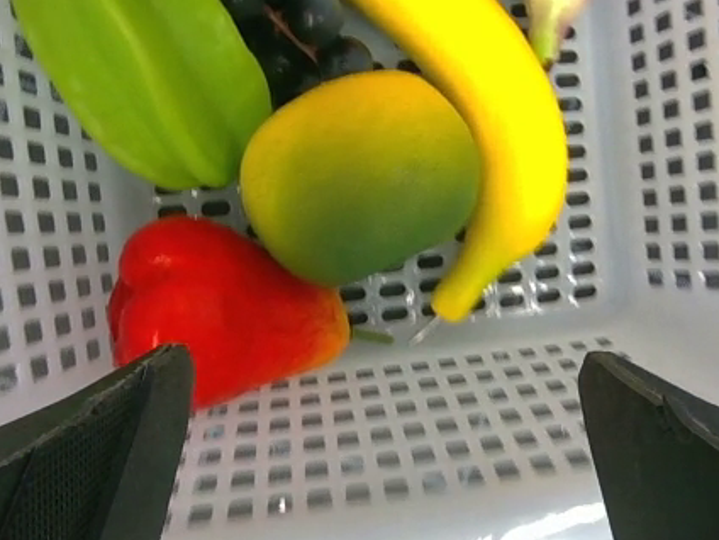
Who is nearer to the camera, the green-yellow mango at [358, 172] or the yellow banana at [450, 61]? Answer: The green-yellow mango is nearer the lens.
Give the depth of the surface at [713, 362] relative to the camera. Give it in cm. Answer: It's roughly 19.9cm from the lens.
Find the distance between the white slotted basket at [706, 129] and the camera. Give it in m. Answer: Around 0.207m.
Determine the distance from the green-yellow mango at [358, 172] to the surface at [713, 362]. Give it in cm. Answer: Somewhere around 12.4cm.
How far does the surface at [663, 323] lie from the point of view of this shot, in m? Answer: Somewhere near 0.224m.
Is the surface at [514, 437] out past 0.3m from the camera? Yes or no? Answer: no
